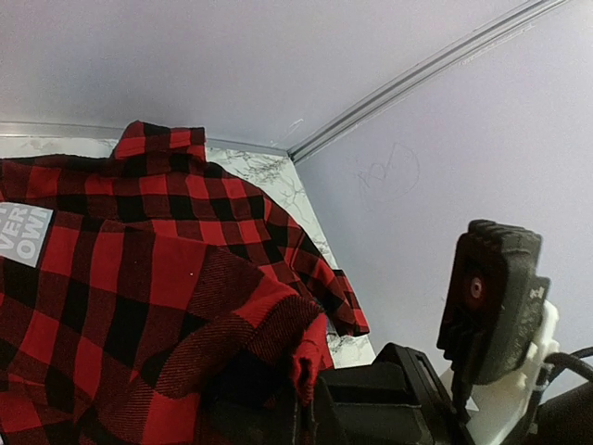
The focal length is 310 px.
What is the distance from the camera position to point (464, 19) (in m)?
0.428

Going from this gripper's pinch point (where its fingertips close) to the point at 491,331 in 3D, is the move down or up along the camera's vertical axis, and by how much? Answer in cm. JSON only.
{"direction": "up", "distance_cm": 2.0}

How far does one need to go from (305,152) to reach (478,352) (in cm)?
69.6

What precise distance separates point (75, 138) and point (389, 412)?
0.438 m

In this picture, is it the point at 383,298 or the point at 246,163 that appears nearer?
the point at 246,163

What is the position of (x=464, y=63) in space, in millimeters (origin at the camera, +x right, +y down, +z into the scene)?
(333, -339, 522)

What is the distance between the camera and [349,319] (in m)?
0.547

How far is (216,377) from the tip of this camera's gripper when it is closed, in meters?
0.032

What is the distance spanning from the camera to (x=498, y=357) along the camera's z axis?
0.082m

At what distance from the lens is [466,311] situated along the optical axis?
0.103 meters

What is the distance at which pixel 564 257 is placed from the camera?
1.452 feet

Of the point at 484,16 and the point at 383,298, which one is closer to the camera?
the point at 484,16

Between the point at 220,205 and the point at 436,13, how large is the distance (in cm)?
48.3

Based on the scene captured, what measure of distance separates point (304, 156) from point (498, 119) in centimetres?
45.7

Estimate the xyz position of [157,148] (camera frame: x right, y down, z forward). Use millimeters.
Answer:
(-176, -97, 343)

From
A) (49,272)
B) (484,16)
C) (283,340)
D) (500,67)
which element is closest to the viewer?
(283,340)

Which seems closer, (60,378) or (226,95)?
(60,378)

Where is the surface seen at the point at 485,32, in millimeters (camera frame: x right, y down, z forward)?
(366, -390, 465)

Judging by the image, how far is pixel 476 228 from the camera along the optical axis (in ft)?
0.340

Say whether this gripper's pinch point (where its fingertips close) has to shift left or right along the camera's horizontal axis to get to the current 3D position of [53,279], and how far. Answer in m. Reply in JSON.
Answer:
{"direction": "left", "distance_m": 0.223}

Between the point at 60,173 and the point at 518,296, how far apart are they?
395 mm

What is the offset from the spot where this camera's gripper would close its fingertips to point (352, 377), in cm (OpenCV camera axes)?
(1.9, 0.8, 2.4)

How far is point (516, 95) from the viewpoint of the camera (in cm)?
47.1

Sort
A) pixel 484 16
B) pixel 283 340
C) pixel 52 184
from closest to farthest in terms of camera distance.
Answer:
pixel 283 340
pixel 52 184
pixel 484 16

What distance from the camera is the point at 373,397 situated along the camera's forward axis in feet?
0.366

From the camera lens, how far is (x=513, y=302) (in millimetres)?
78

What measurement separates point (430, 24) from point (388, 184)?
0.343 metres
